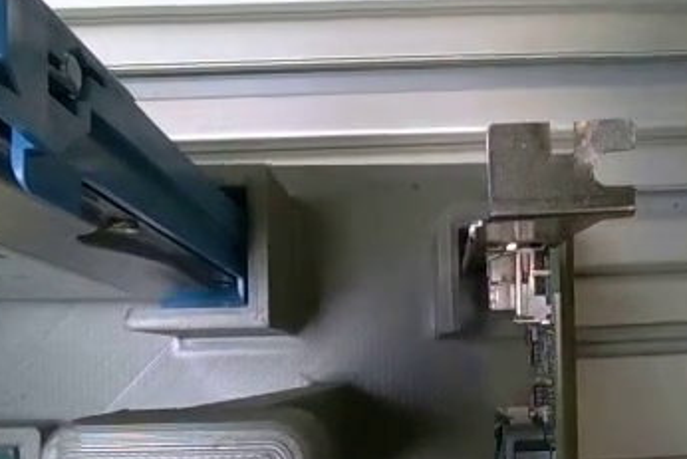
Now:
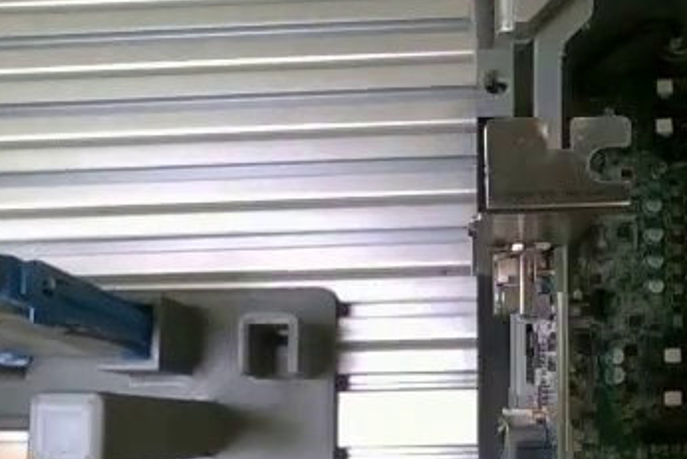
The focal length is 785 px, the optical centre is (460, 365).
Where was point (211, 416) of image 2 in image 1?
[348, 409]
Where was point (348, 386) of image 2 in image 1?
[593, 349]
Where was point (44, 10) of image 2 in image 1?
out of view
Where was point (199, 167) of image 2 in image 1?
out of view
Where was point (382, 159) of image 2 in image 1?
out of view
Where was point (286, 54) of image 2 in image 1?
out of view
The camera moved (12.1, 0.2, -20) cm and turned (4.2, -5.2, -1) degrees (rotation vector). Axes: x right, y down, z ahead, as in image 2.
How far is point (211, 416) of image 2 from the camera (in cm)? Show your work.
In image 1: (348, 409)
Lens distortion: small
With the camera's turn undone = (348, 409) rotated by (-4.2, 5.2, 1) degrees = (418, 465)
Parallax in x = 418 - 211 = 207 px
Pixels from centre = 418 - 460 = -42 px
Depth = (focal length * move right - pixels from centre * move ahead) / parallax = (785 * 12.1 - (-42) * (-20)) / 207 = (9498.5 - 840) / 207 = 8658.5 / 207 = 41.8 cm
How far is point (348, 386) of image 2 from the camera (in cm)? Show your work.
In image 1: (593, 349)
Lens distortion: small
With the camera's turn undone = (593, 349) rotated by (-4.2, 5.2, 1) degrees = (668, 410)
Parallax in x = 668 - 348 = 320 px
Pixels from centre = 668 - 460 = 208 px
Depth = (focal length * move right - pixels from centre * move ahead) / parallax = (785 * 12.1 - 208 * (-20)) / 320 = (9498.5 - (-4160)) / 320 = 13658.5 / 320 = 42.7 cm
